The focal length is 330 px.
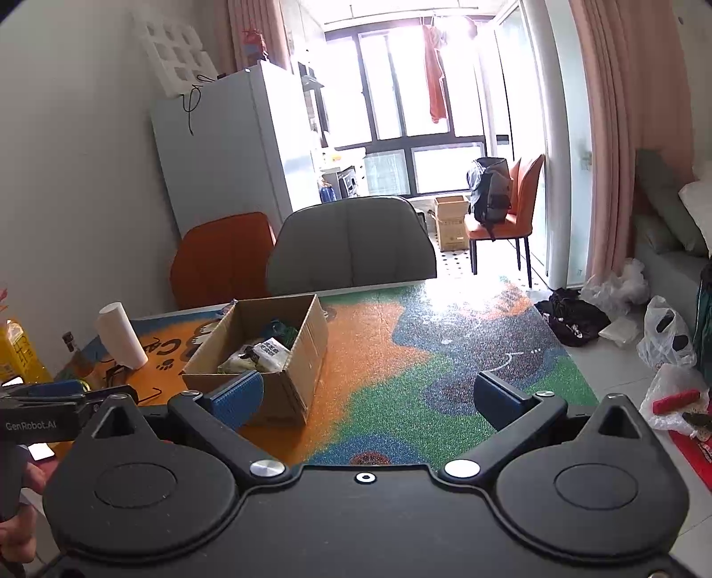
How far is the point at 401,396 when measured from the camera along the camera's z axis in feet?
1.441

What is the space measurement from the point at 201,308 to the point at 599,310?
1968 mm

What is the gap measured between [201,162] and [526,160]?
6.190 ft

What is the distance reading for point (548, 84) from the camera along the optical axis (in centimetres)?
139.3

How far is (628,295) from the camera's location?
1474 millimetres

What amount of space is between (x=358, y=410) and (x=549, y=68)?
1.996 m

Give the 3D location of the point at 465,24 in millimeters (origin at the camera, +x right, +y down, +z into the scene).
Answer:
(891, -2408, 2121)

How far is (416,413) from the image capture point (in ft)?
1.333

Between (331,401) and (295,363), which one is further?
(331,401)

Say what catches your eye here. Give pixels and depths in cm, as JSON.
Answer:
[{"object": "floor", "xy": [602, 361], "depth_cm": 132.8}]

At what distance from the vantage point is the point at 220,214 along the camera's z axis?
1193 mm

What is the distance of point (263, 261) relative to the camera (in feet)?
3.596

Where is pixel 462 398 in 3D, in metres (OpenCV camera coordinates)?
(0.129, 0.137, 0.415)

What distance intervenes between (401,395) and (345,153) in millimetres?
3085

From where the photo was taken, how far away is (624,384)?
1158 mm

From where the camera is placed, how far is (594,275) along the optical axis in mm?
1681

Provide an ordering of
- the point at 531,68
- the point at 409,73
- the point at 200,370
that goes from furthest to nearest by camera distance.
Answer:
the point at 409,73
the point at 531,68
the point at 200,370

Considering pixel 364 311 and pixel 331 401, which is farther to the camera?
pixel 364 311
